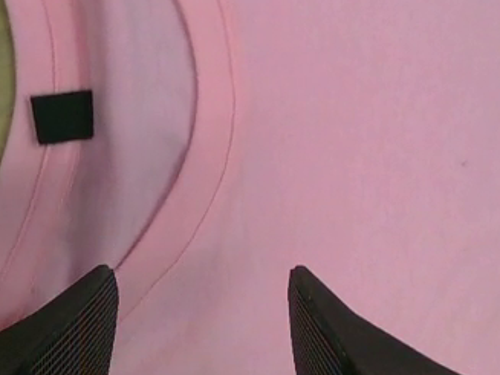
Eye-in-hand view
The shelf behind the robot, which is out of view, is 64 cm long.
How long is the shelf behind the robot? The shelf behind the robot is 64 cm long.
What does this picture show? A close-up of a pink garment with a curved neckline and a small dark label, with two dark gripper fingers at the bottom edge.
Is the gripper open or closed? Open
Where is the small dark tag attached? On the inside of the neckline
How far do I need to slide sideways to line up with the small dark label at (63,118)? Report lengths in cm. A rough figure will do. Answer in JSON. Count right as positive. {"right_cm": -5}
